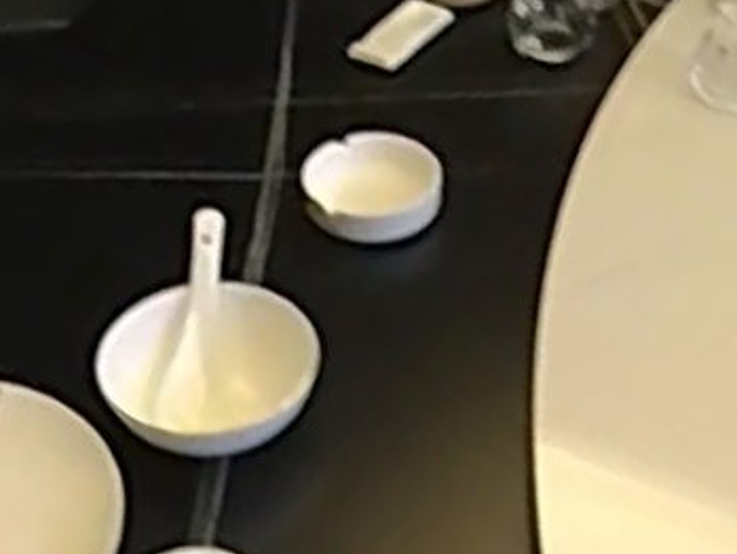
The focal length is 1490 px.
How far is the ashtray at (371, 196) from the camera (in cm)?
94.5
